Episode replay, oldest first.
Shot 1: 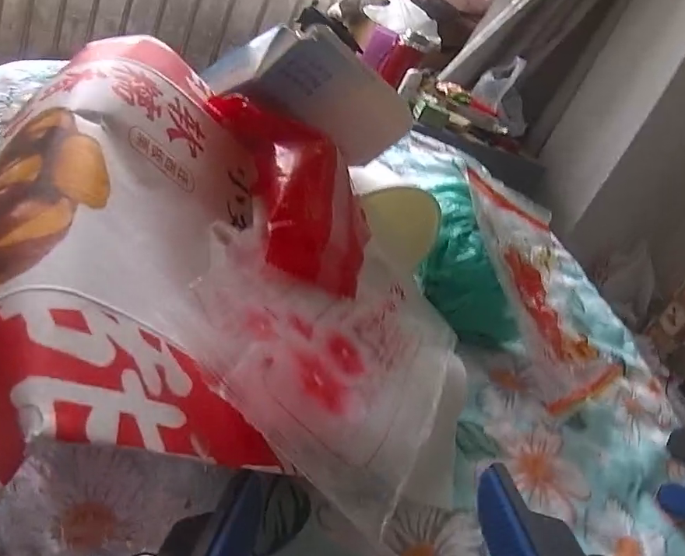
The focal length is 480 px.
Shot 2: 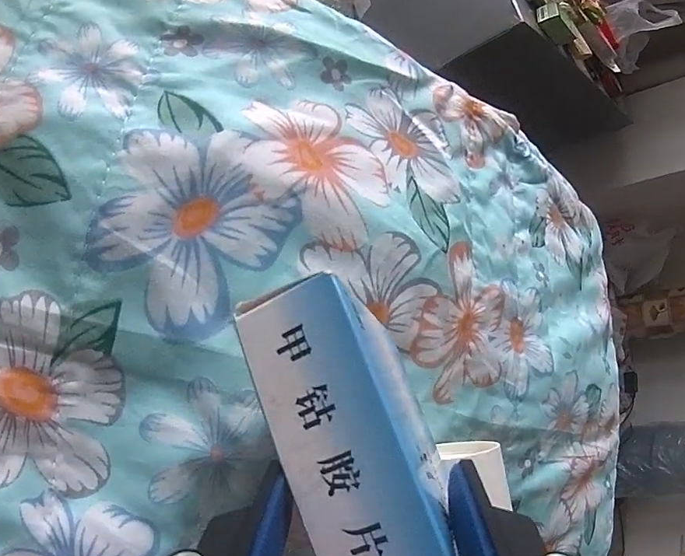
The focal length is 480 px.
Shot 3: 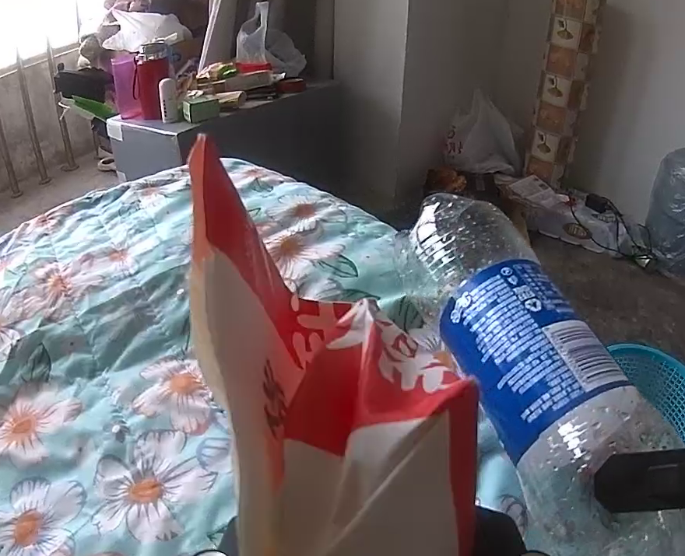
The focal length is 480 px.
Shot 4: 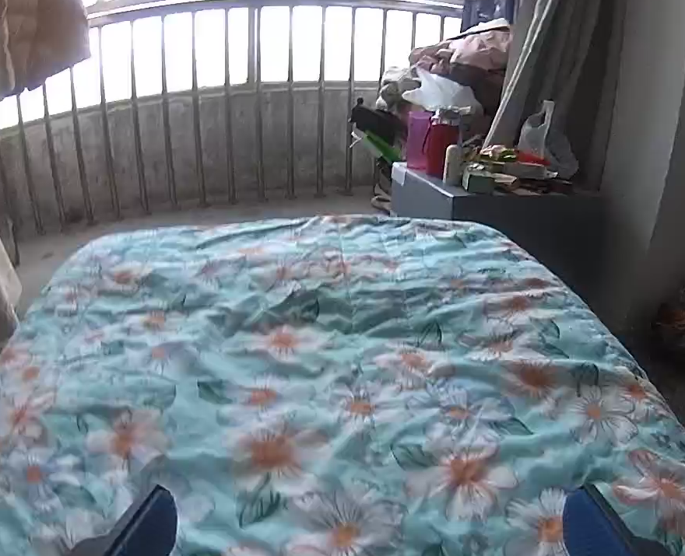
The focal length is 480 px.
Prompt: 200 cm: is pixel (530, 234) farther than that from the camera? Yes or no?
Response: No.

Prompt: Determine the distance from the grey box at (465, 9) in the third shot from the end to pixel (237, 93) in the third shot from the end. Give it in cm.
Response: 80.2 cm.

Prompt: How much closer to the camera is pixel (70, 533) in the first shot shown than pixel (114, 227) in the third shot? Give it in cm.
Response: 27.7 cm.

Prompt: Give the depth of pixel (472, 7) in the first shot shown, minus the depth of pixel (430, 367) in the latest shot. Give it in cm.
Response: 108.1 cm.

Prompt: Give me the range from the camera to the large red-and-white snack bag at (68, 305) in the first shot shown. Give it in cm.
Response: 7.6 cm.

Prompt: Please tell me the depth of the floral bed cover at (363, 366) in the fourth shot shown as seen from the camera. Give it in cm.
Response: 36.6 cm.

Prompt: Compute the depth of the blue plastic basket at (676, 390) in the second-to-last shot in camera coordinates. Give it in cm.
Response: 68.0 cm.

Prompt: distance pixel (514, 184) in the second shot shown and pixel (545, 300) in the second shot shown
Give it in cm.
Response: 8.0 cm.

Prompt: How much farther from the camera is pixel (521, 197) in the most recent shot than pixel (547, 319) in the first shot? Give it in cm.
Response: 89.3 cm.

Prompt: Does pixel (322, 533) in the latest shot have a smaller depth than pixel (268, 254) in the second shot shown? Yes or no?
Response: No.

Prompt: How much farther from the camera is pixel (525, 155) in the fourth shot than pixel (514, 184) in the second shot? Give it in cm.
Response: 103.6 cm.

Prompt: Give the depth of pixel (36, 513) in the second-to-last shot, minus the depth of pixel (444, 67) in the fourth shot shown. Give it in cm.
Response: -144.0 cm.

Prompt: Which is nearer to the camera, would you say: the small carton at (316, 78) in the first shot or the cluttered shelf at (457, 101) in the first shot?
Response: The small carton.

